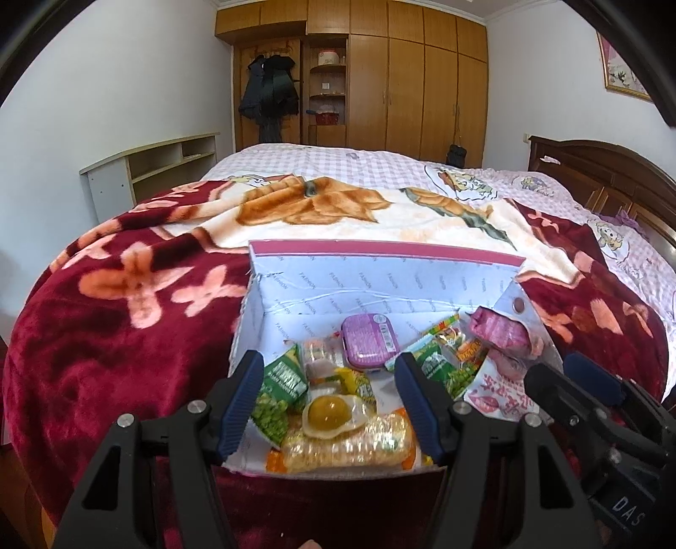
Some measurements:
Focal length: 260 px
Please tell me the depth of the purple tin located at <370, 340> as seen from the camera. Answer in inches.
The depth is 8.7in.
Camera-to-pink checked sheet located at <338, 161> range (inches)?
Around 33.3in.
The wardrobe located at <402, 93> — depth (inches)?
Maybe 80.6in.
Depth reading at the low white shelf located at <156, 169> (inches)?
Somewhere near 45.5in.
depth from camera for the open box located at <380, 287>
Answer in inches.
About 9.7in from the camera.
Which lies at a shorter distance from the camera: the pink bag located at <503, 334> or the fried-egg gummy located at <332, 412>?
The fried-egg gummy, by the look of it.
